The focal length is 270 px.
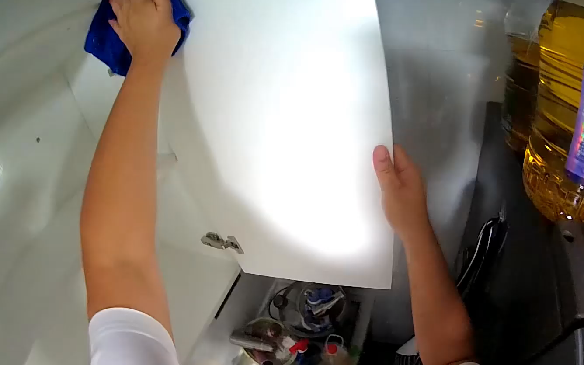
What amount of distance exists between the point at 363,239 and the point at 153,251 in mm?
342

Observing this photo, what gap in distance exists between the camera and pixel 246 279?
116.9 centimetres

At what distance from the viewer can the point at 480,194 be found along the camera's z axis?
667mm

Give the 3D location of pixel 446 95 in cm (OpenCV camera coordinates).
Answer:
(39.2, -23.5, 58.5)

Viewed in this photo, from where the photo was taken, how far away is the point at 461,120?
1.948 ft

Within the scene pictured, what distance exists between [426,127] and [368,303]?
3.142 ft

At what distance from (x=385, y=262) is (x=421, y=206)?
0.18 m

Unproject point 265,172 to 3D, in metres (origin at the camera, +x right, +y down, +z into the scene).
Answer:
(-0.044, -0.016, 0.440)

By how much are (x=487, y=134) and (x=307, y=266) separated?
590mm

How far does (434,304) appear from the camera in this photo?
31.3cm

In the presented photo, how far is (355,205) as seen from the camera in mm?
421

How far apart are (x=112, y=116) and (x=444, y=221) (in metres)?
0.91

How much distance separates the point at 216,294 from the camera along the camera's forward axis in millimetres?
610

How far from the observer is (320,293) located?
1188mm

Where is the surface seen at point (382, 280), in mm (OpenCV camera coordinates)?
(188, 203, 512)

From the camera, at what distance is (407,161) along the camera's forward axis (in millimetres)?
359

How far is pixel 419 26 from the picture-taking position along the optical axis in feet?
1.85

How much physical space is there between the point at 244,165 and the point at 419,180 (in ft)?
0.90
